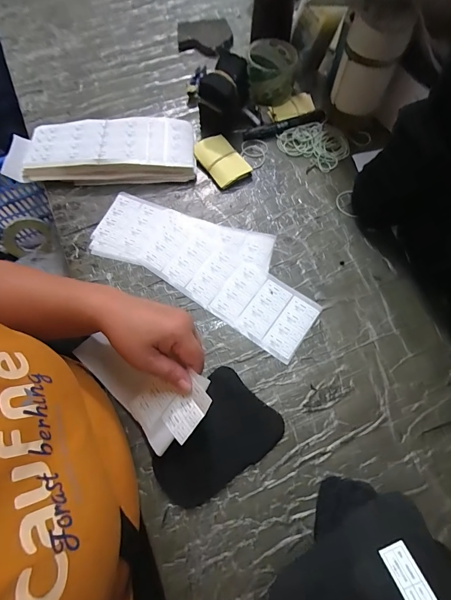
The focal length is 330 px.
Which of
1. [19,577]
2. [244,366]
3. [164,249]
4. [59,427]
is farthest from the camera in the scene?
[164,249]

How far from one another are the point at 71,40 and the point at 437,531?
95.8 centimetres

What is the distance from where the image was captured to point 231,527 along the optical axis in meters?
0.348

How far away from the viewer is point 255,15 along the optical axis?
0.563 meters

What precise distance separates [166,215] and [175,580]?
1.477 ft

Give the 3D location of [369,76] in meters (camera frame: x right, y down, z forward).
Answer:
(0.217, -0.335, 0.494)

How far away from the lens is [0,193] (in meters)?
0.820

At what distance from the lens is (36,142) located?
52.1 centimetres

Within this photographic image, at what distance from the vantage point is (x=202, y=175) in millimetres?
534

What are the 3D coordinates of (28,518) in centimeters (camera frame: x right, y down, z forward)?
(-12.7, 14.2, 21.2)

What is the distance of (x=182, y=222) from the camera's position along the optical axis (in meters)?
0.500

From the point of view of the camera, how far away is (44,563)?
0.670 ft

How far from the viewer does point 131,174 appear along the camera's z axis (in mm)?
514

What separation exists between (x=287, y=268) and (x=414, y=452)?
0.272 metres

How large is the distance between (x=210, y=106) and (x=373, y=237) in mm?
329

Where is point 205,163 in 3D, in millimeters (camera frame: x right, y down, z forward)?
(-33, -218, 526)

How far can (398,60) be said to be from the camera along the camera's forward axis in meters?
0.474

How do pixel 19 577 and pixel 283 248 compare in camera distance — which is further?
pixel 283 248

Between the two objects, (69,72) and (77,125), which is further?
(69,72)

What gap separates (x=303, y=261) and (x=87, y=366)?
12.71 inches

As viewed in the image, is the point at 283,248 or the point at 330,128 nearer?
the point at 283,248

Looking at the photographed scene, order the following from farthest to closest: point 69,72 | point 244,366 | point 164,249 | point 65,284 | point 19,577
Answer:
point 69,72, point 164,249, point 244,366, point 65,284, point 19,577

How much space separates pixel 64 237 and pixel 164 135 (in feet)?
0.731
